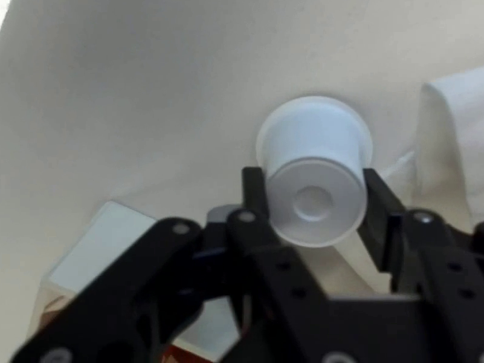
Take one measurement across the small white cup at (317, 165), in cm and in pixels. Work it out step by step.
Actual span ~ 6.2 cm
Opposite edges: (303, 97), (334, 243)
Span in the image = sqrt((334 - 303)**2 + (243 - 97)**2) = 149 px
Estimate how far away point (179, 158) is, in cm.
21.4
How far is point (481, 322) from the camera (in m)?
0.08
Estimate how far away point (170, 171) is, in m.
0.22
